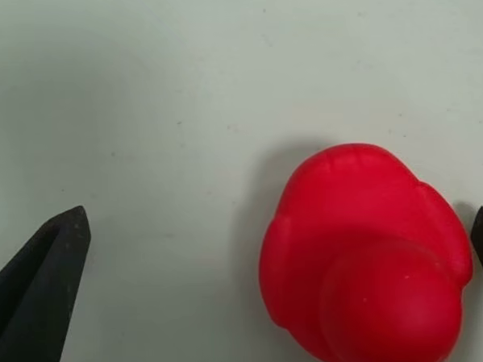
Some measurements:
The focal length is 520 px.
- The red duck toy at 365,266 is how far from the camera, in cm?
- 9.6 centimetres
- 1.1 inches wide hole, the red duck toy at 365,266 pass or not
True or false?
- false
